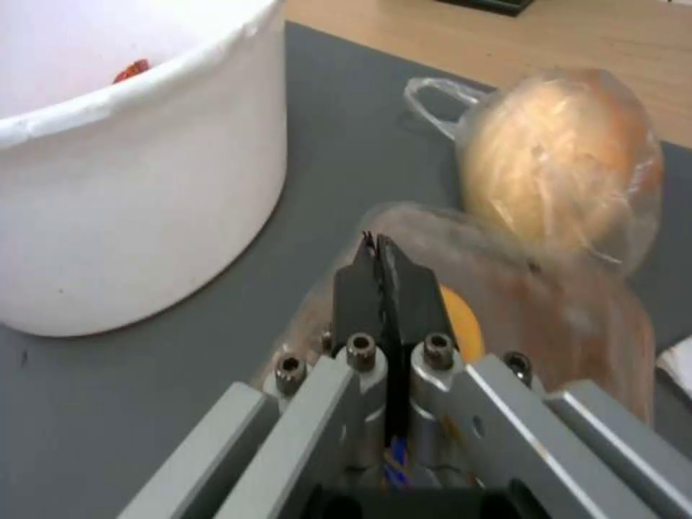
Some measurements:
Operator: Depth reading at the wrapped beige ball @ (563, 158)? A rough figure will do.
Robot: 16 centimetres
Operator: what is distance between the wrapped beige ball @ (563, 158) and pixel (156, 119)
A rough figure will do.
Robot: 17 centimetres
Operator: I need the depth offset of pixel (615, 313) relative to pixel (114, 99), please. A rough figure will do.
Robot: 4 centimetres
Operator: I need to know which of pixel (427, 393) and pixel (156, 119) is farther from the camera.
Robot: pixel (156, 119)
Operator: depth of pixel (426, 308)
A rough figure will do.
Robot: 11 centimetres
Operator: How far does pixel (346, 112) lie from the point of view of this shot? A rough figure will do.
Robot: 29 centimetres
